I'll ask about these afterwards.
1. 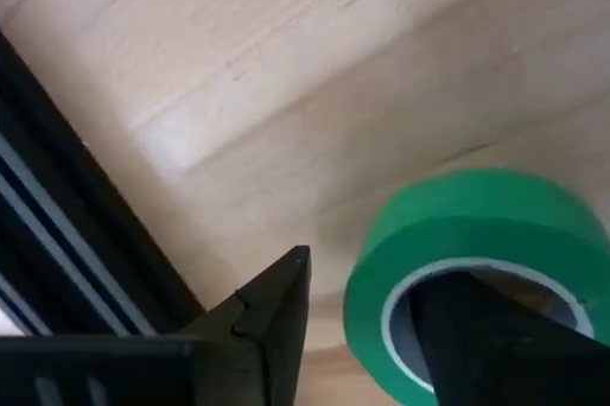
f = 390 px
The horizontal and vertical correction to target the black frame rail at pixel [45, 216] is 10.2 cm to the left and 0.6 cm up.
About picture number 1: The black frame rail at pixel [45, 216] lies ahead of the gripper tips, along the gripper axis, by 2.0 cm.
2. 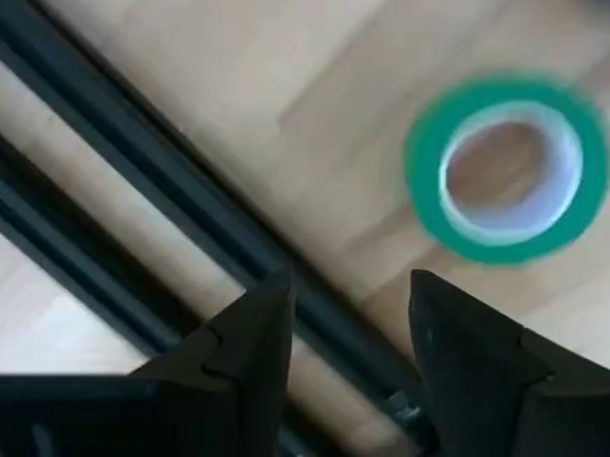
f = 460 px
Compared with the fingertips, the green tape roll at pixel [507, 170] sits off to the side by 6.3 cm to the right.
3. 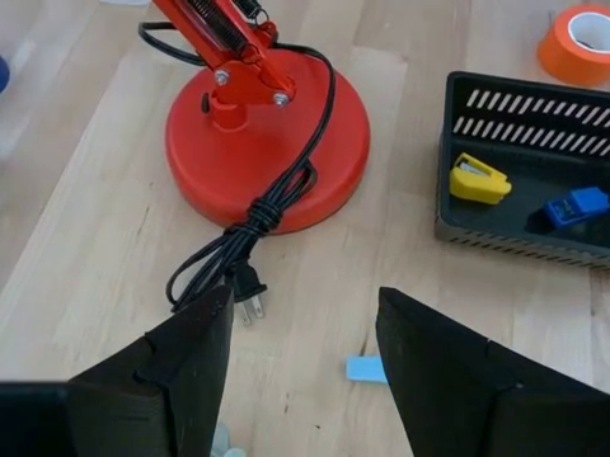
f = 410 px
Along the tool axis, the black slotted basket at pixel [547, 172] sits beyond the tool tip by 19.9 cm.
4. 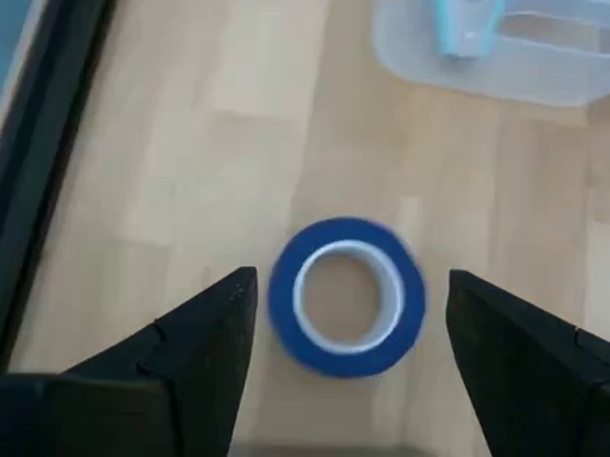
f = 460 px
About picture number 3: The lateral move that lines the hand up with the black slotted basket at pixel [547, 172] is 19.6 cm to the right.
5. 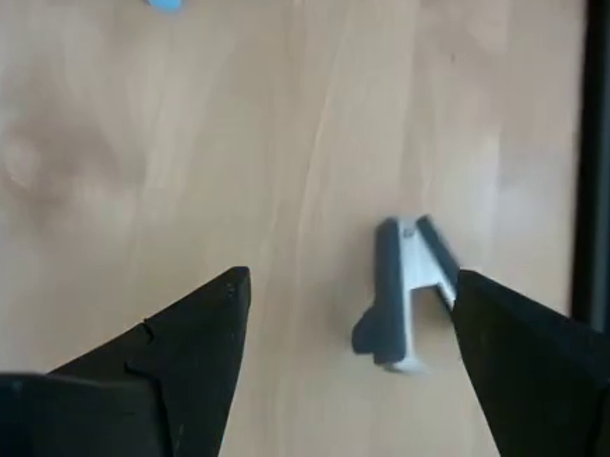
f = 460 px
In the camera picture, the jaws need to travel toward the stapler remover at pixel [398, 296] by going down.
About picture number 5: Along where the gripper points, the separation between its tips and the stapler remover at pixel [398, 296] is 4.2 cm.
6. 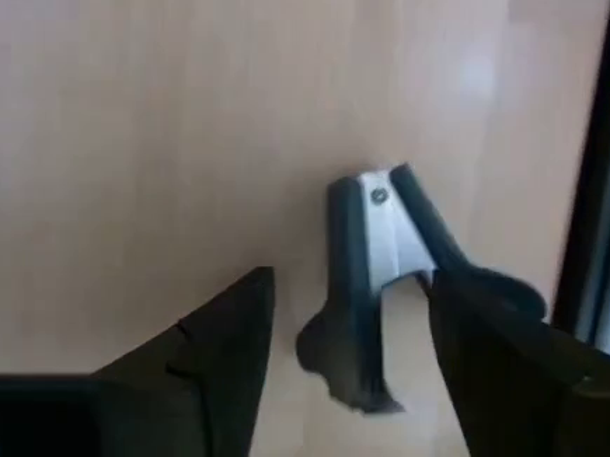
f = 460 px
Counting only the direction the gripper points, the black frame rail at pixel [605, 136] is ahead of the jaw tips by 5.9 cm.
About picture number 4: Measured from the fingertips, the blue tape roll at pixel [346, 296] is 8.6 cm away.
